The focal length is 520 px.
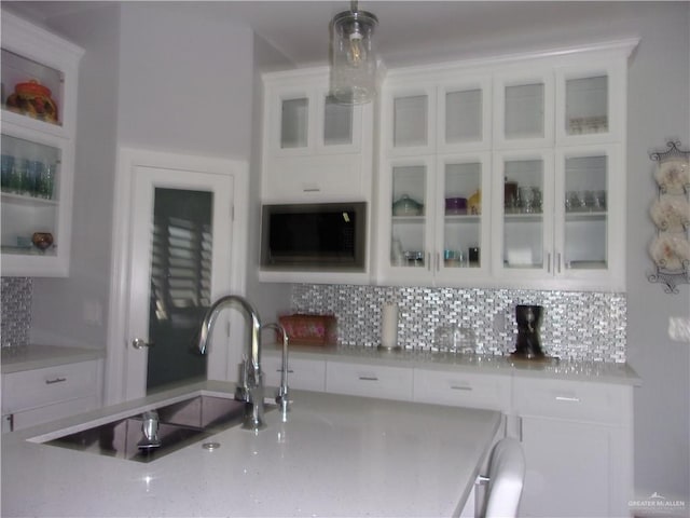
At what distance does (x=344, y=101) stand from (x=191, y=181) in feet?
4.36

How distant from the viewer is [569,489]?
2.42 m

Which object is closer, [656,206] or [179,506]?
[179,506]

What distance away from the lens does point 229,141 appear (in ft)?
9.98

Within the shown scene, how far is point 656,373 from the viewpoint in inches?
111

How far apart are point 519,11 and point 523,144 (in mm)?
726

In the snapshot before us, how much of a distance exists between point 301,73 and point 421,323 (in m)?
1.70

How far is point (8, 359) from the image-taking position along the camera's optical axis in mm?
2498

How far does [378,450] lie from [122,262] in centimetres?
206

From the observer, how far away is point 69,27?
300 cm

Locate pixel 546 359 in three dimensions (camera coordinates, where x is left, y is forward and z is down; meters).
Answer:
(-1.10, 2.84, 0.55)

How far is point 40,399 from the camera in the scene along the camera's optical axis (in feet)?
8.17

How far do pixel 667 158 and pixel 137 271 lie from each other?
9.67 ft

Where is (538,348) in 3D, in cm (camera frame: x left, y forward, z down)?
(-108, 289, 50)

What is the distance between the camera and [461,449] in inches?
48.4

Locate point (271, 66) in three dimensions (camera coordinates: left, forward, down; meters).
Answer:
(0.47, 3.32, -1.23)

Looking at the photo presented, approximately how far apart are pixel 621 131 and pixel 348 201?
1482 mm

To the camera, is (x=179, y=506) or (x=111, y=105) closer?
(x=179, y=506)

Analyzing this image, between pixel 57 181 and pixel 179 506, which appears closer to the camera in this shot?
pixel 179 506

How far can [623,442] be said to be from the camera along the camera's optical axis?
2.35 m

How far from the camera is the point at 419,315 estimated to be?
3270 mm
